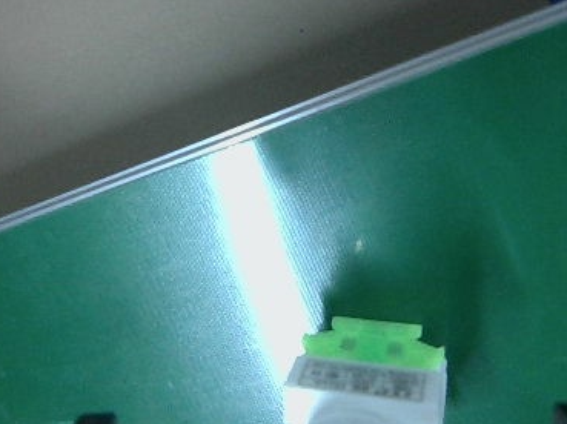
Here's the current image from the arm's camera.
Prompt: Find the depth of the point at [464, 155]. I need it in centimeters. Use a full sentence.
Response: From the lens, the point at [464, 155] is about 17.4 cm away.

Prompt: Measure the straight-line distance from the point at [283, 198] to the point at [119, 43]. I need it in centimeters. Use a full sentence.
Response: The point at [283, 198] and the point at [119, 43] sit about 10.8 cm from each other.

Prompt: Tell me the distance from the camera to the point at [119, 43]. I need it in centimeters. Tell me briefly.
Response: The point at [119, 43] sits 25.8 cm from the camera.

Prompt: Camera-to-point at [435, 155] range? I need it in centimeters. Tell me briefly.
Response: The depth of the point at [435, 155] is 17.6 cm.

Prompt: Calculate the distance from the point at [337, 172] to the point at [128, 56]. I need it in centimeters. Use a full sentence.
Response: The point at [337, 172] and the point at [128, 56] are 11.4 cm apart.

Prompt: how far away is the point at [374, 203] from the camera in this shot
I need it in centimeters. Use a full sentence.
Response: In this image, the depth of the point at [374, 203] is roughly 18.4 cm.

